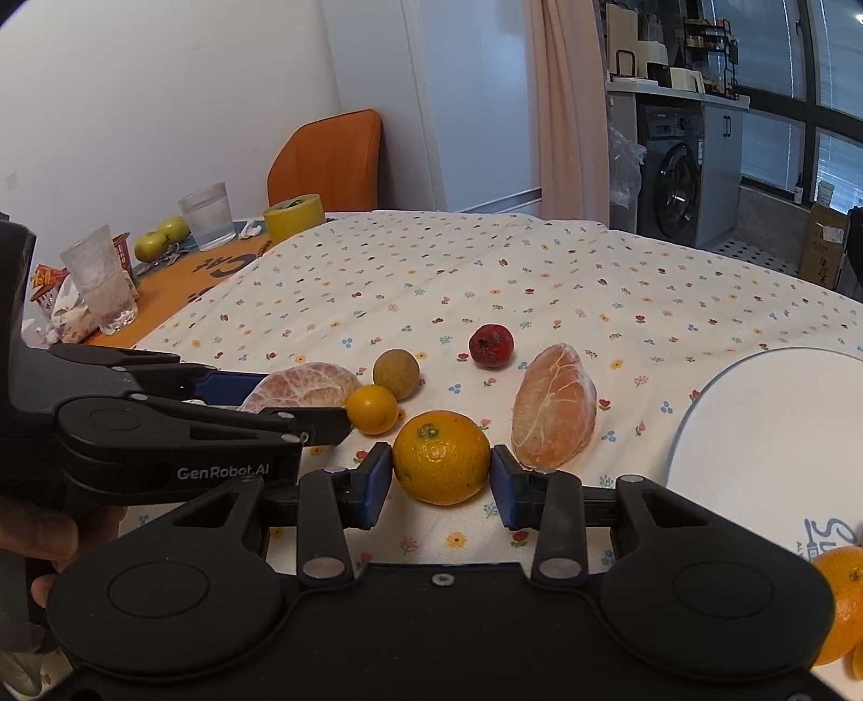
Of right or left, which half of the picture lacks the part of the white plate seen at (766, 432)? left
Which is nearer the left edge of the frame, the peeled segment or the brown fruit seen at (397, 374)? the brown fruit
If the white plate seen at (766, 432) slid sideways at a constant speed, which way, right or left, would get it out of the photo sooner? right
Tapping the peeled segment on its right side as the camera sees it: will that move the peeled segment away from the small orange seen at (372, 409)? no
